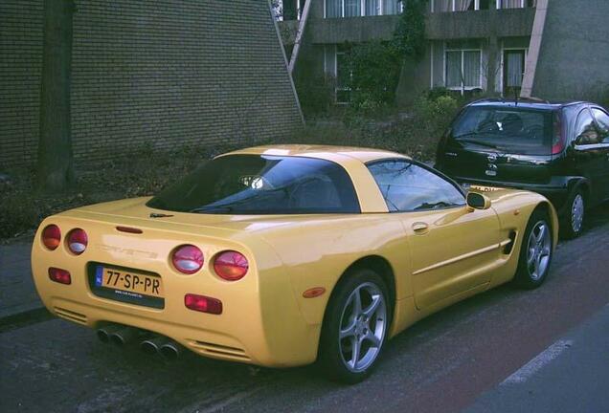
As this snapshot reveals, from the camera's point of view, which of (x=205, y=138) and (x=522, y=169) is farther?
(x=205, y=138)

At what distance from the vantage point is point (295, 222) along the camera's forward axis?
4.39 m

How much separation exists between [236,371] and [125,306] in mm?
914

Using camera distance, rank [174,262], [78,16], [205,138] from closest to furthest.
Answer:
[174,262] < [78,16] < [205,138]

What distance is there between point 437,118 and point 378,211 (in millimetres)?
15583

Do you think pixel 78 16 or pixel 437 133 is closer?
pixel 78 16

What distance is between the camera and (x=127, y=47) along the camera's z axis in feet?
48.4

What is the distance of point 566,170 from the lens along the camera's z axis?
8.96m

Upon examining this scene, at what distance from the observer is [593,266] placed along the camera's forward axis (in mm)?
7703

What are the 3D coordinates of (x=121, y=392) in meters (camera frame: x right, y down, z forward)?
(-1.09, 1.10, 4.48)

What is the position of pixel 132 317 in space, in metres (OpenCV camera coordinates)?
(-0.97, 0.63, 4.28)

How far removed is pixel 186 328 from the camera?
4.09 meters

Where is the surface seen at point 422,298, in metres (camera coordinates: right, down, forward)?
(0.80, 0.63, 5.14)

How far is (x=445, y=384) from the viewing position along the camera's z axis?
4566mm

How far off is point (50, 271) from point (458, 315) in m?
3.15

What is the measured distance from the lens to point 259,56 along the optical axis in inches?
703

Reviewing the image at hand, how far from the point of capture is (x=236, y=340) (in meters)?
3.97

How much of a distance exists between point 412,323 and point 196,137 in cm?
1176

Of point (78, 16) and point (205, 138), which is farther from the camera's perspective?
point (205, 138)

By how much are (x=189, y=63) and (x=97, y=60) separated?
2.43m

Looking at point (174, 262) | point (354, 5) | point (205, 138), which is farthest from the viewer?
point (354, 5)

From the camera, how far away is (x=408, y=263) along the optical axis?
4926 mm

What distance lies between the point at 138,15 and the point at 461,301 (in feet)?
35.3
